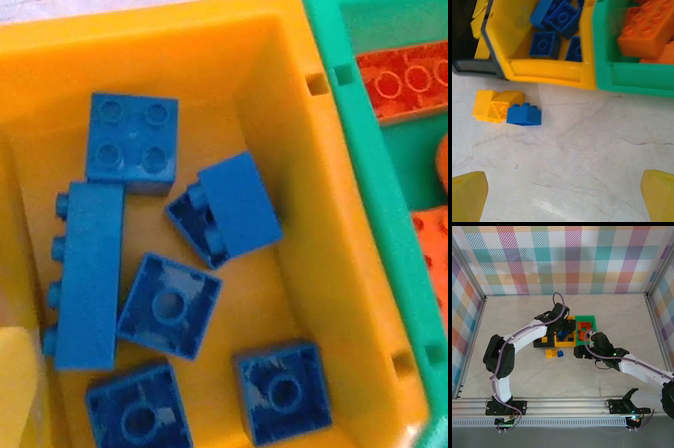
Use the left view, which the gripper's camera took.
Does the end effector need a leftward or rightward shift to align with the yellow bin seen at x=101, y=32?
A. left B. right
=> A.
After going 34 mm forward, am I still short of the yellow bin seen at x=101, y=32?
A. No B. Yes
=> B.
